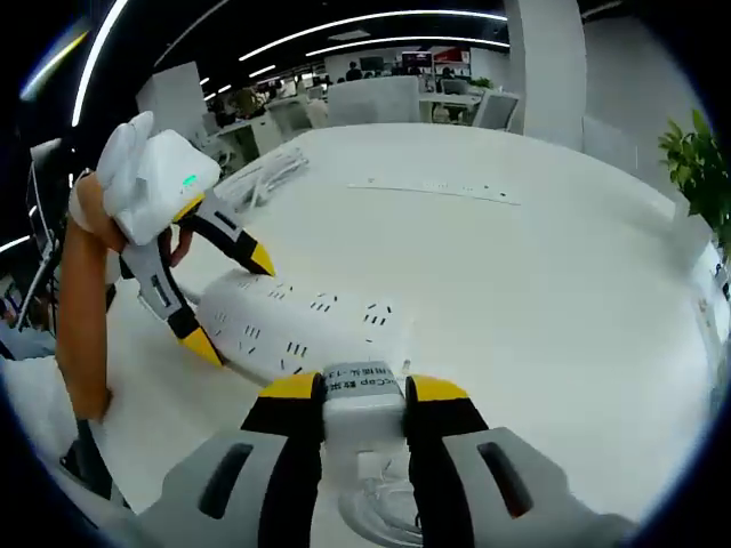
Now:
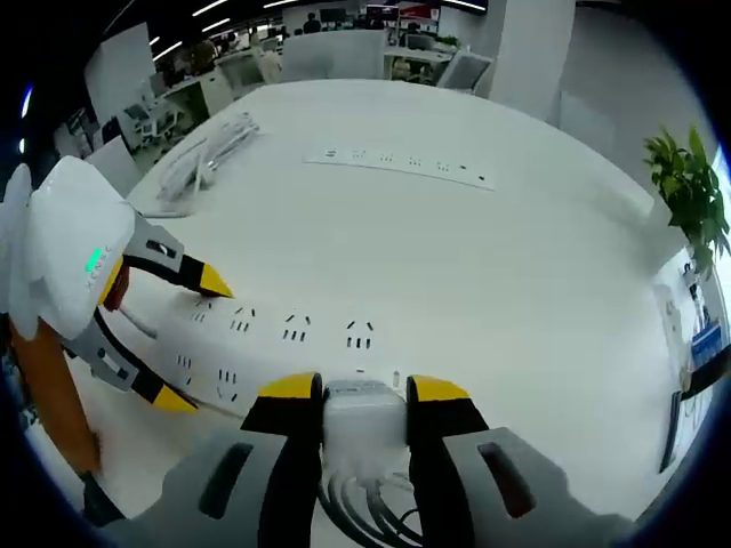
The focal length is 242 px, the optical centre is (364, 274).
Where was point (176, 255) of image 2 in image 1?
[236, 228]
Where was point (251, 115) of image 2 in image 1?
[302, 150]
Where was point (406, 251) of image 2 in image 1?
[431, 249]
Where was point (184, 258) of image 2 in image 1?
[242, 233]
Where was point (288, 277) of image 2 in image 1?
[327, 267]
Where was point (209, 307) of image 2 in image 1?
[255, 280]
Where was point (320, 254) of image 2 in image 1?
[357, 251]
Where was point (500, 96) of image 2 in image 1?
[531, 131]
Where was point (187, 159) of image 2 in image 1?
[245, 180]
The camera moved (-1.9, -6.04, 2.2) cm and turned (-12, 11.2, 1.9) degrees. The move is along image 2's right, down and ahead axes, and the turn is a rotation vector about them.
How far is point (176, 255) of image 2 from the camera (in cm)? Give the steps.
In image 1: (236, 228)
Lens distortion: too large to triangulate
Depth ≈ 13.9 cm
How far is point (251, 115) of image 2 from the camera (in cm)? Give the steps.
In image 1: (302, 150)
Lens distortion: too large to triangulate
Depth ≈ 45.8 cm
